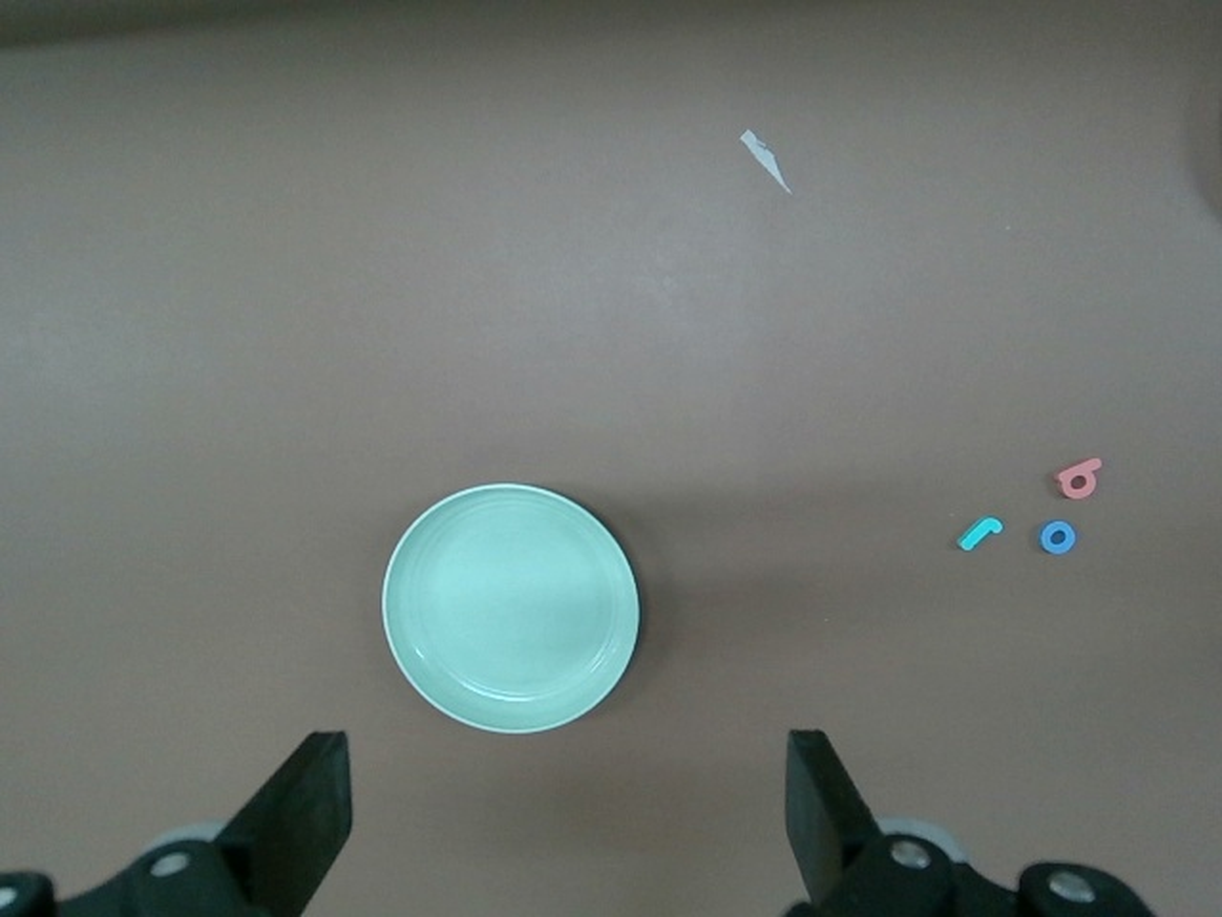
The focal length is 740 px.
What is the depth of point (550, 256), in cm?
55.4
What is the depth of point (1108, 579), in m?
0.560
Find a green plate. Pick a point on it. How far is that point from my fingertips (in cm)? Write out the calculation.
Where the fingertips would meet: pixel (570, 746), depth ≈ 16.4 cm
Green plate: pixel (510, 610), depth ≈ 58.7 cm
Ahead = object depth - fingertip depth = 58.7 - 16.4 = 42.3 cm
Right of the fingertips ≈ -7.4 cm
Down from the fingertips ≈ 5.2 cm
Total distance = √(ahead² + right² + down²) = √(42.3² + (-7.4)² + 5.2²) = 43.3 cm
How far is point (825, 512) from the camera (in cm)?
56.7
